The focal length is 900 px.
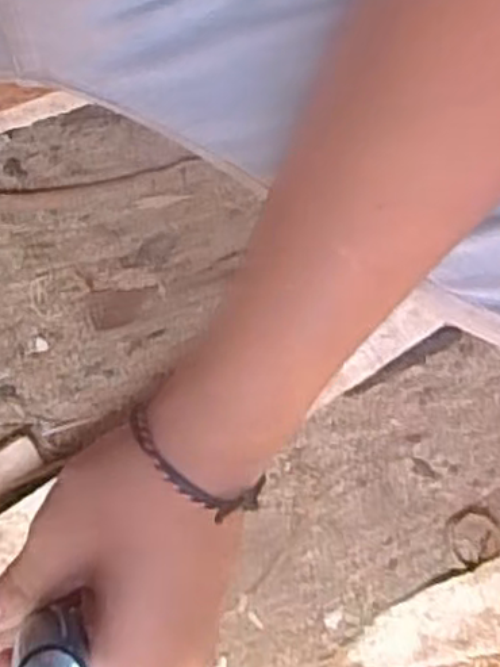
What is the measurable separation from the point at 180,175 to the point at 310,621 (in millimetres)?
276

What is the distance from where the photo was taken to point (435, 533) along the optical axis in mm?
583

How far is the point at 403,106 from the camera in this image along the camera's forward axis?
0.252 metres

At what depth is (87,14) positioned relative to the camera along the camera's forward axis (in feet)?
1.054

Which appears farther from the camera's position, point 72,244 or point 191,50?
point 72,244

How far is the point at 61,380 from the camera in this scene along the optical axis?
56.3 centimetres

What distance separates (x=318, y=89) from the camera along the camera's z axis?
0.284 metres

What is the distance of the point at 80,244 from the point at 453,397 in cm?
25.2

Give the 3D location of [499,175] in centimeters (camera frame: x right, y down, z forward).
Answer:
(6.9, -4.5, 25.8)

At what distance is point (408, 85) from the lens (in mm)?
250

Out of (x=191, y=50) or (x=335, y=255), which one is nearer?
(x=335, y=255)

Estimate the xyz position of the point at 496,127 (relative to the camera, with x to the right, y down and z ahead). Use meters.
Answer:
(0.067, -0.056, 0.248)

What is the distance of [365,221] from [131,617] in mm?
150

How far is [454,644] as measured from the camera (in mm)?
574

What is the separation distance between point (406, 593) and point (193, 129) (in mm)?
337

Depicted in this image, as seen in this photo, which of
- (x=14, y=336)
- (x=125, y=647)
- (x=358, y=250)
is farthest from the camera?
(x=14, y=336)

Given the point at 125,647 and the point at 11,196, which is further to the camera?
the point at 11,196

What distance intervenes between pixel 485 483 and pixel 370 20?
0.389 m

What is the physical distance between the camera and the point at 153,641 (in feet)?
1.041

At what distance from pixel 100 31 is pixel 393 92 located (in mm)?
133

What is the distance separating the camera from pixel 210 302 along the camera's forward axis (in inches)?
22.81

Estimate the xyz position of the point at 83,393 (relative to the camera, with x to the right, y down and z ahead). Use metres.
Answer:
(-0.103, 0.034, 0.565)

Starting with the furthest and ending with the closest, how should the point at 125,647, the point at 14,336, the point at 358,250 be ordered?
1. the point at 14,336
2. the point at 125,647
3. the point at 358,250
